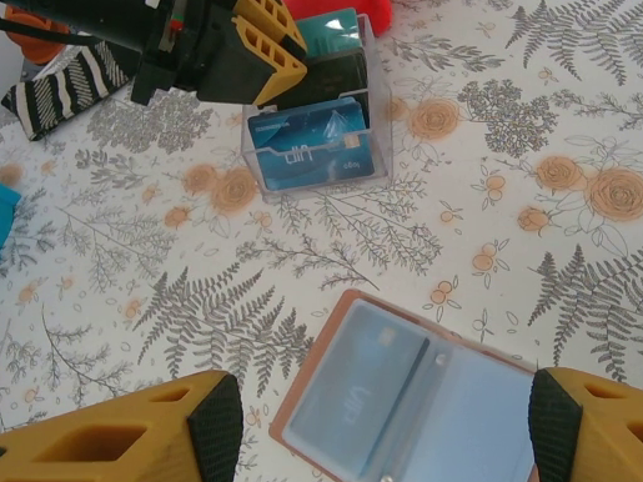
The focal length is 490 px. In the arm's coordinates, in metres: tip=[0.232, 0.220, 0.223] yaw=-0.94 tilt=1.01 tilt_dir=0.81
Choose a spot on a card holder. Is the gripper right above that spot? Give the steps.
Card holder: at (413, 410)
Going straight down, the gripper lands at: (490, 463)
Error right in the picture ≈ -0.039 m
Error up in the picture ≈ 0.028 m
Picture right, in the arm's axes = (cos(yaw), sin(yaw)) = (cos(-0.94), sin(-0.94)) = (0.590, -0.808)
Picture up, in the arm's axes = (-sin(yaw), cos(yaw)) = (0.808, 0.590)
Move = error right * picture right + error up * picture up = -0.039 * (0.590, -0.808) + 0.028 * (0.808, 0.590) = (0.000, 0.048) m
Goal = tip + move = (0.232, 0.220) + (0.000, 0.048) = (0.232, 0.268) m
Distance to move = sqrt(0.000^2 + 0.048^2) = 0.048 m
Lined up (within 0.02 m)? 0.048 >= 0.02, so no
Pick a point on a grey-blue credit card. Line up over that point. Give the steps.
Grey-blue credit card: at (357, 397)
Going straight down, the gripper lands at: (490, 463)
Error right in the picture ≈ -0.074 m
Error up in the picture ≈ 0.036 m
Picture right, in the arm's axes = (cos(yaw), sin(yaw)) = (cos(-0.94), sin(-0.94)) = (0.590, -0.808)
Picture up, in the arm's axes = (-sin(yaw), cos(yaw)) = (0.808, 0.590)
Move = error right * picture right + error up * picture up = -0.074 * (0.590, -0.808) + 0.036 * (0.808, 0.590) = (-0.015, 0.081) m
Goal = tip + move = (0.232, 0.220) + (-0.015, 0.081) = (0.217, 0.301) m
Distance to move = sqrt((-0.015)^2 + 0.081^2) = 0.082 m
Lined up before the move (within 0.02 m)? 0.082 >= 0.02, so no
